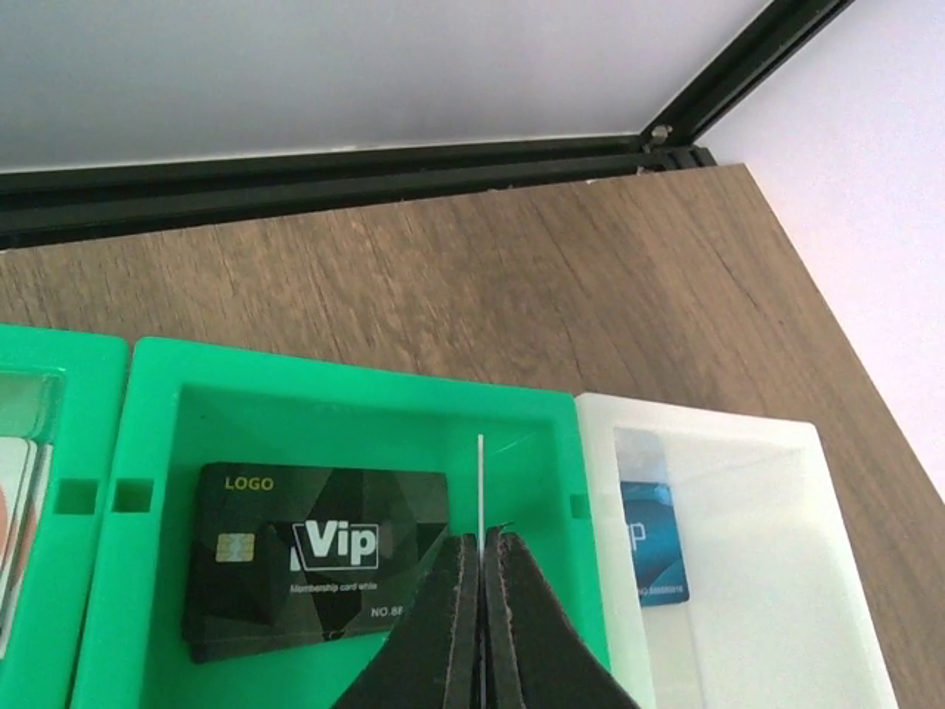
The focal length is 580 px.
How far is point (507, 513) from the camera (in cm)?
18.9
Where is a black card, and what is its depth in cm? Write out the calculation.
Location: (310, 554)
Edge pixels: (312, 641), (320, 468)
Span in the image = sqrt((320 - 312)**2 + (641 - 468)**2) = 173 px
True span ~ 5.5 cm
Distance = focal length * true span / span in the image = 580 * 5.5 / 173 = 18.4 cm
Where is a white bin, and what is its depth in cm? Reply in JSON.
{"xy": [772, 631], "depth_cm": 23.1}
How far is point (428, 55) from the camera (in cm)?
29.8
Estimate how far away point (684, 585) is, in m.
0.265
